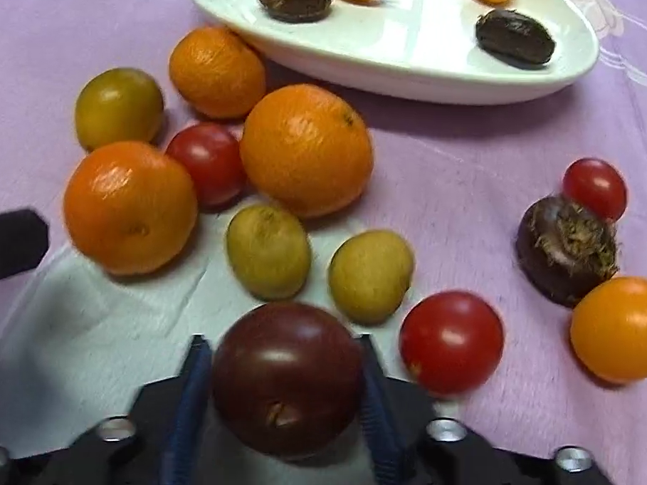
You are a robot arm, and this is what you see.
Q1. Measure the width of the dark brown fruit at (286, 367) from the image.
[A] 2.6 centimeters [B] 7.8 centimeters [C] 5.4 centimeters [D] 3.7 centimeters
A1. [D] 3.7 centimeters

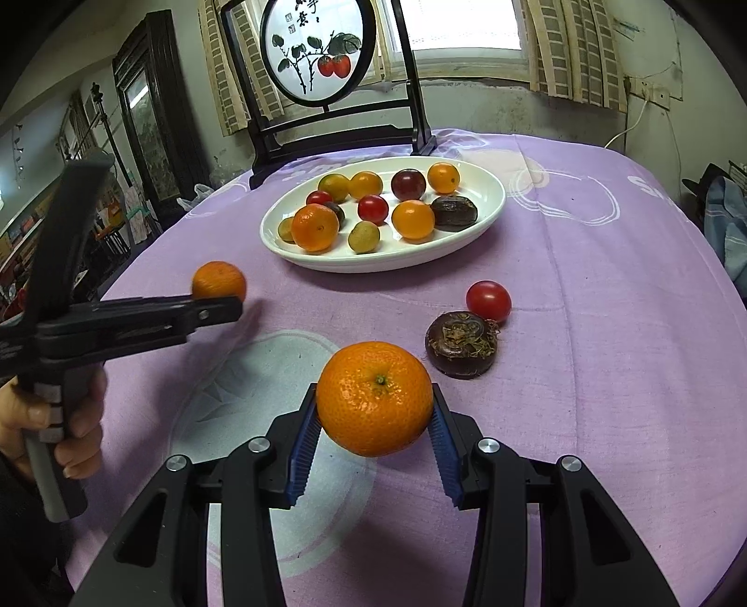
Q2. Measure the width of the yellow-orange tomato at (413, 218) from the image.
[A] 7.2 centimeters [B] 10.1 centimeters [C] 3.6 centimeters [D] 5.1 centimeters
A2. [C] 3.6 centimeters

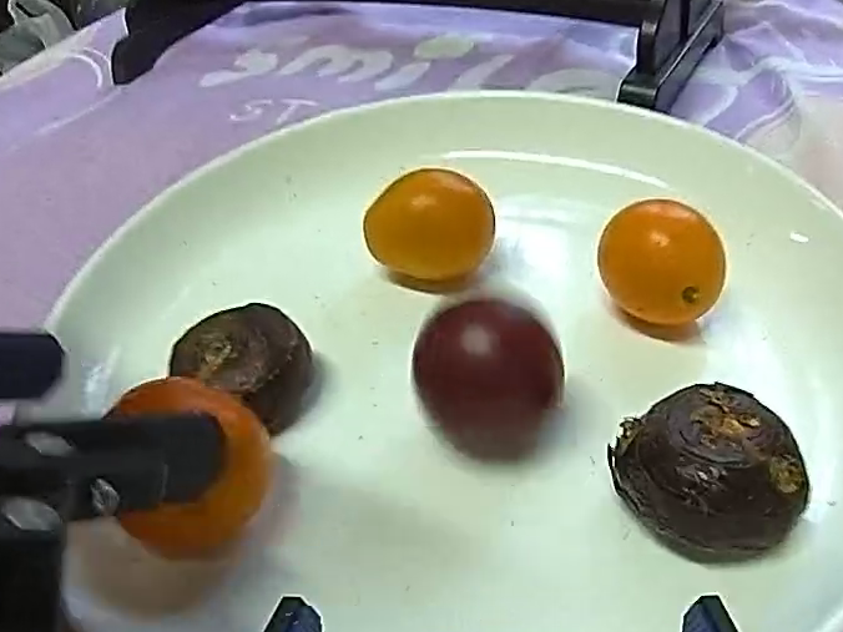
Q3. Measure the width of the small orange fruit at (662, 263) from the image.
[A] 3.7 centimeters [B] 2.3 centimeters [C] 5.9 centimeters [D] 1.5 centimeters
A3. [A] 3.7 centimeters

